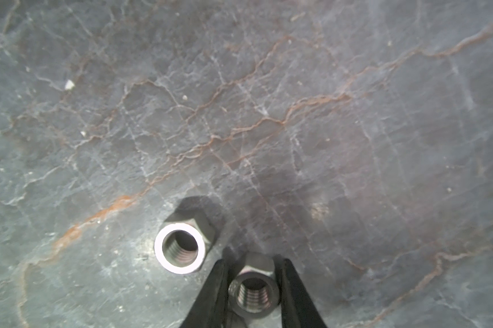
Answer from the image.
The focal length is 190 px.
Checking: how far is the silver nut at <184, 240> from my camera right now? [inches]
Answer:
Estimated at 4 inches.
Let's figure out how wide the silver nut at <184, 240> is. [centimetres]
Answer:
Maybe 2 centimetres.
